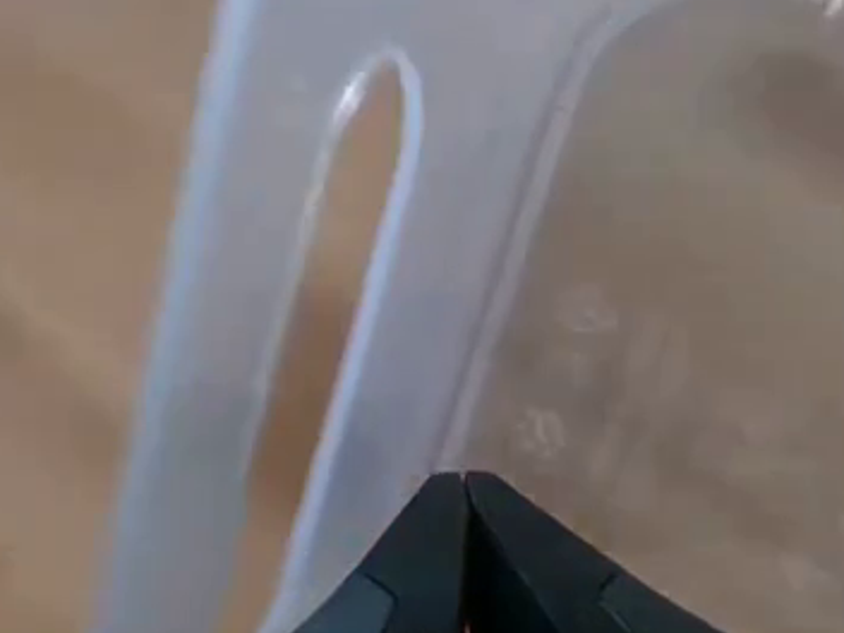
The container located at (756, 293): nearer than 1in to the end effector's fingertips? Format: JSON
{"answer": false}
